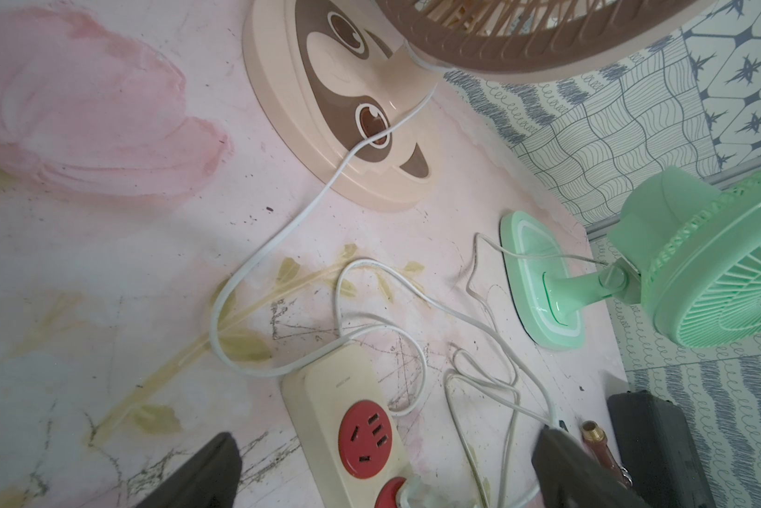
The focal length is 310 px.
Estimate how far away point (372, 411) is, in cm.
18.5
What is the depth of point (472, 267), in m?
0.374
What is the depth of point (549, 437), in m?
0.092
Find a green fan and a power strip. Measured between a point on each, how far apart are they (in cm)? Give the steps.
Green fan: pixel (730, 258), depth ≈ 26.2 cm
Power strip: pixel (349, 450), depth ≈ 16.8 cm
Difference across the image ≈ 32.4 cm
Depth difference = 26.2 − 16.8 = 9.4 cm
Straight-line distance = √(difference across the image² + depth difference²) = √(32.4² + 9.4²) = 33.7 cm
